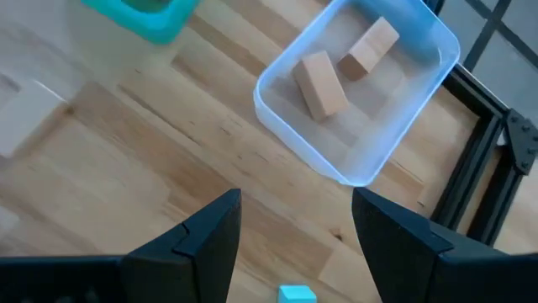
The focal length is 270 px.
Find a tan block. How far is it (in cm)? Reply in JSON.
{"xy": [314, 74], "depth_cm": 26.4}
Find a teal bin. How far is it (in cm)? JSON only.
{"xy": [155, 18], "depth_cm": 20.6}
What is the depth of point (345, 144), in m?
0.306
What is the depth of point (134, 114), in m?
0.253
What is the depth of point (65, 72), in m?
0.241
